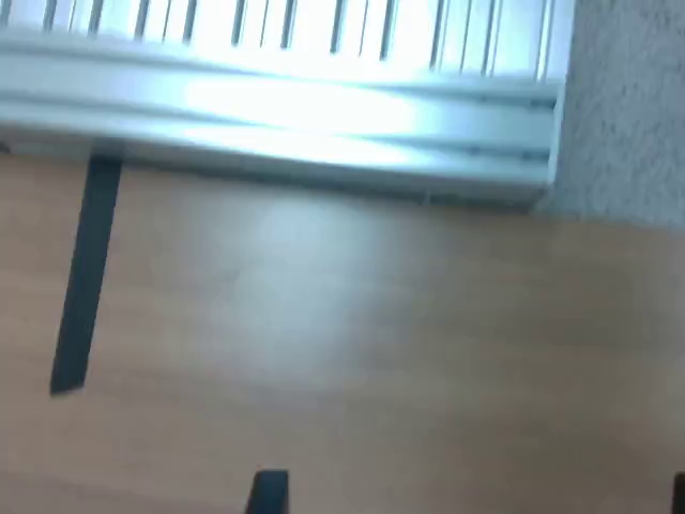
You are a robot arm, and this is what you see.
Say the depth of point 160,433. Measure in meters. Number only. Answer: 0.432
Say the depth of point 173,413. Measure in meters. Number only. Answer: 0.433
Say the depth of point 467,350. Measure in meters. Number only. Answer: 0.423
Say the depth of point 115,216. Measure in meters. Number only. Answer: 0.453
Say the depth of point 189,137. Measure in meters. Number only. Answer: 0.392
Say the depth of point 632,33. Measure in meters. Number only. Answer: 1.165
